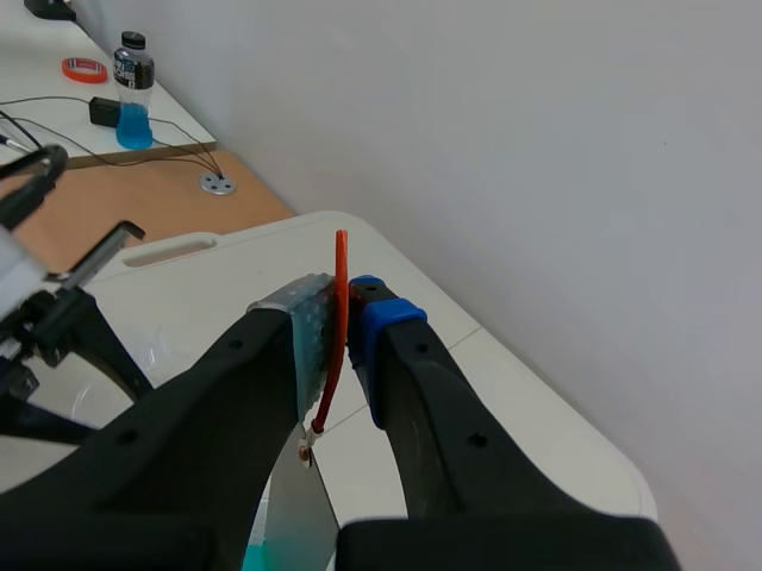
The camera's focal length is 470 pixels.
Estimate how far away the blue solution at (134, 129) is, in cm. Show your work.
True size ≈ 9.3 cm
Edges: (134, 104), (134, 149)
Apparent size = 149 − 104 = 45 px
Distance = focal length × true size ÷ apparent size = 470 × 9.3 ÷ 45 = 97.1 cm
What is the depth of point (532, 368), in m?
0.73
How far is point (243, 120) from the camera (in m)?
1.02
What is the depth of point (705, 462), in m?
0.58
